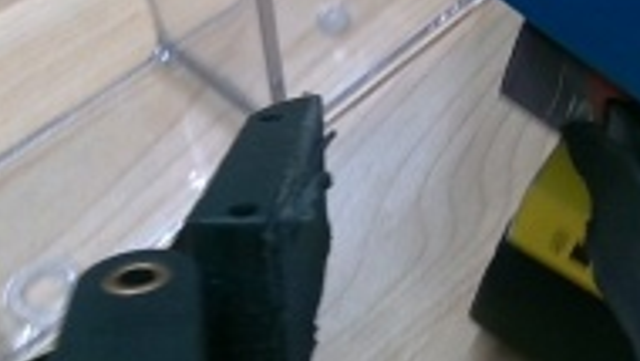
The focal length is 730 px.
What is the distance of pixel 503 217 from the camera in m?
0.17

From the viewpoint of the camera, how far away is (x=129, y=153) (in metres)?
0.18

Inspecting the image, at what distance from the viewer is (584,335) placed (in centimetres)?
12.5

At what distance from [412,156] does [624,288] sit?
9.8 centimetres

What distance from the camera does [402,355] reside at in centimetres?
15.1

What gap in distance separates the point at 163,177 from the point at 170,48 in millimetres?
41

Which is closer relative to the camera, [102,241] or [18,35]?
[102,241]

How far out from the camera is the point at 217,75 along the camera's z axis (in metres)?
0.20

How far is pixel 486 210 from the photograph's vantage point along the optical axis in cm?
17.1

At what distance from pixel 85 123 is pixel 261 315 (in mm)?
124

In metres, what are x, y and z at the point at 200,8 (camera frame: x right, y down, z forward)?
(-0.033, -0.048, 0.211)

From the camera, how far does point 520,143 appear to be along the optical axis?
18.1cm

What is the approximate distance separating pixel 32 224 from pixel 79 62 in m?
0.05

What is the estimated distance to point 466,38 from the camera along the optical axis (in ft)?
0.67

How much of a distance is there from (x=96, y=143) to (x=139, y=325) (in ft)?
0.41

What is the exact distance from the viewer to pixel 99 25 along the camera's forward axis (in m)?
0.21

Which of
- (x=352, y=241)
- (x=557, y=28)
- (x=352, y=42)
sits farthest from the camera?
(x=352, y=42)

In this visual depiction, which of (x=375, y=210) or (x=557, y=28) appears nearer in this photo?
(x=557, y=28)

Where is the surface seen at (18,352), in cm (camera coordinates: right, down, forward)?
(-6.0, 3.5, 15.6)

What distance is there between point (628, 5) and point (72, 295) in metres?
0.07

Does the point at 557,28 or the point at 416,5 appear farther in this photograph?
the point at 416,5

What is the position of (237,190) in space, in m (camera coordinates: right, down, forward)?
(-0.009, 0.001, 0.084)

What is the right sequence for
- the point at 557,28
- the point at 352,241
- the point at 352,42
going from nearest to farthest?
the point at 557,28 → the point at 352,241 → the point at 352,42
